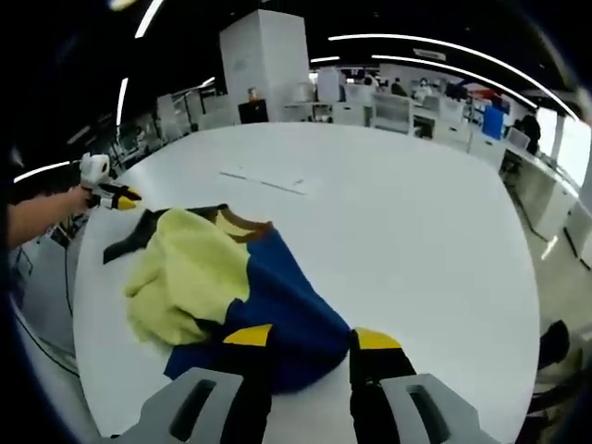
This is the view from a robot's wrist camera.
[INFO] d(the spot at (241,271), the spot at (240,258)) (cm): 1.6
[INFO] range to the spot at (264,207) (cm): 32.4
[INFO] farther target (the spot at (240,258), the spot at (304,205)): spot at (304,205)
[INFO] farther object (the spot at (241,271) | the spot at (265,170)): spot at (265,170)
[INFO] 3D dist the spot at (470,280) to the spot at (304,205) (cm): 26.8
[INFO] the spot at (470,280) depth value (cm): 17.3
